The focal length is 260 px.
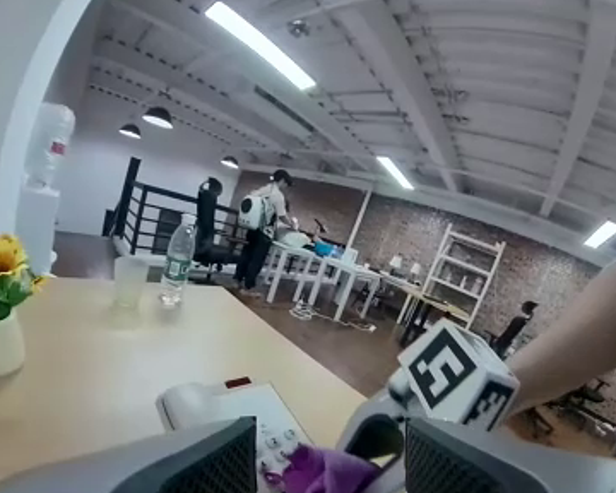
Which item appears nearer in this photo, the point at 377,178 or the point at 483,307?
the point at 483,307

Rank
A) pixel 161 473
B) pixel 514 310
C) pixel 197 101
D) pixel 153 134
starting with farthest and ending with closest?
pixel 153 134 > pixel 197 101 > pixel 514 310 > pixel 161 473

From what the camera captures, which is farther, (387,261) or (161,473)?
(387,261)

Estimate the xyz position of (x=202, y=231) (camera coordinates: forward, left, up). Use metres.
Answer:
(2.489, 1.027, 0.163)

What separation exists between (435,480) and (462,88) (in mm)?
3342

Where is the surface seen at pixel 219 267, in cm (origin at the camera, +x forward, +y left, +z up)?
(281.7, 98.1, -21.8)

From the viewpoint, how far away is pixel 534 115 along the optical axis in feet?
6.92

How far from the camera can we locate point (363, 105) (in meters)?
3.54

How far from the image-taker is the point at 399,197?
5327mm

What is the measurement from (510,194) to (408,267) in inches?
93.19

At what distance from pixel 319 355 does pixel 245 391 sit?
2285mm

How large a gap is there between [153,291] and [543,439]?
3.61 metres

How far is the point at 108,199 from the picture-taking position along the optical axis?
4.71 m

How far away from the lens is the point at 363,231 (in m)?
5.61

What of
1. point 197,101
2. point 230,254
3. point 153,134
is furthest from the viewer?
point 153,134

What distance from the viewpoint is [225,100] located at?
455.7 centimetres

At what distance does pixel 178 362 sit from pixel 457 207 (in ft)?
17.74

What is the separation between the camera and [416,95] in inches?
99.11

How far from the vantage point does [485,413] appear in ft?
0.46

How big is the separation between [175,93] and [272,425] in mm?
5599

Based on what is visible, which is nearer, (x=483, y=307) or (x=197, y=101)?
(x=483, y=307)

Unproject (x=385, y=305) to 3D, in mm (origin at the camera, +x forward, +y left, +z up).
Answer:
(4996, -1587, -1173)

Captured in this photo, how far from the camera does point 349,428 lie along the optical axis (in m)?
0.23
